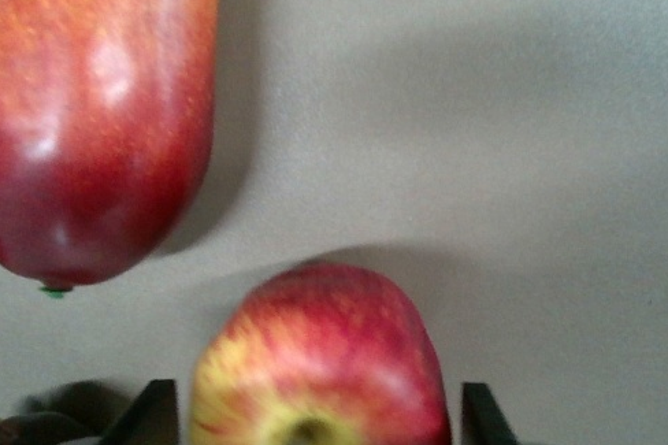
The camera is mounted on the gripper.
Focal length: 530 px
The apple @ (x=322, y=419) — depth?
about 4.8 inches
